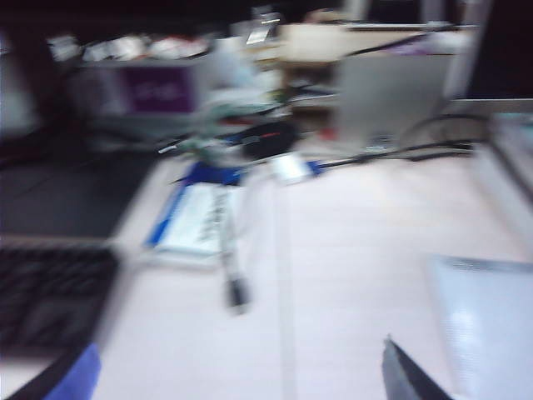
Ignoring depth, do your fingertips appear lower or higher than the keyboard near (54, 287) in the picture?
In the picture, the fingertips appear lower than the keyboard near (54, 287).
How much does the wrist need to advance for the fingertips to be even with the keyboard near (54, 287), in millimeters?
247 millimeters ahead.
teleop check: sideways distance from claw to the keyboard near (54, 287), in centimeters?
Approximately 23.0 centimeters to the left.
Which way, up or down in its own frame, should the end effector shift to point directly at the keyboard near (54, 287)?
Shift down.
